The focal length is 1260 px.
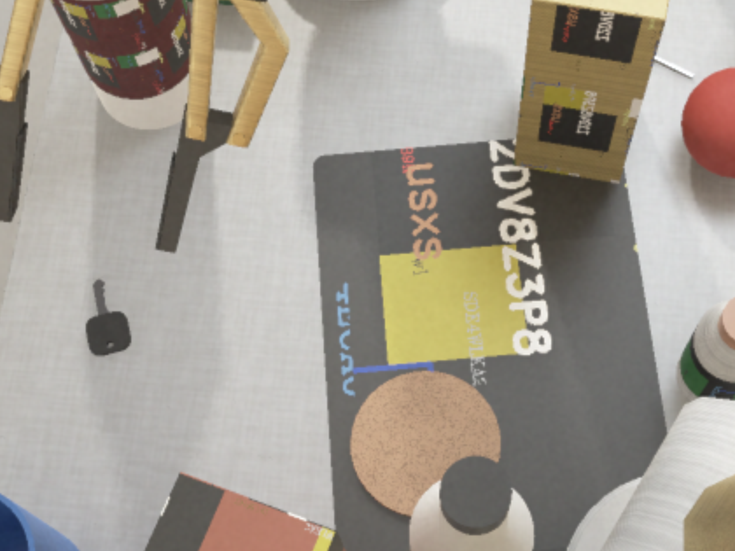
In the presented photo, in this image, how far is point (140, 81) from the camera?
2.627 feet

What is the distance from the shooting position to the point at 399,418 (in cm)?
76.5

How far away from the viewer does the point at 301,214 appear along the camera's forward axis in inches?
32.56

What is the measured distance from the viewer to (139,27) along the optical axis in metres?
0.752

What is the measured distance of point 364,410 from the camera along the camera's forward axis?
30.25 inches

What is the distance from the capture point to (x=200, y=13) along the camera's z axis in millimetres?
418
